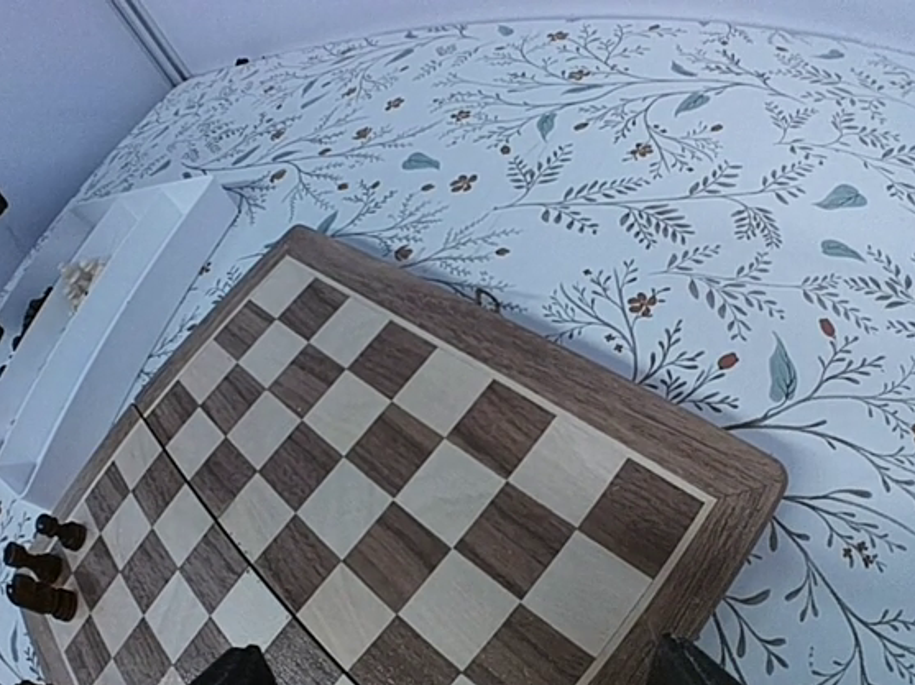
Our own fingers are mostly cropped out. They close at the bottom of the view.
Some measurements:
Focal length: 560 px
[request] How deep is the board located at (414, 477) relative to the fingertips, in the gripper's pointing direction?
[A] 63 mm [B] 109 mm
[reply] B
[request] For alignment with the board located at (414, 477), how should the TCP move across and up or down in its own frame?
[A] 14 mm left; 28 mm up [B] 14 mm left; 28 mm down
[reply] B
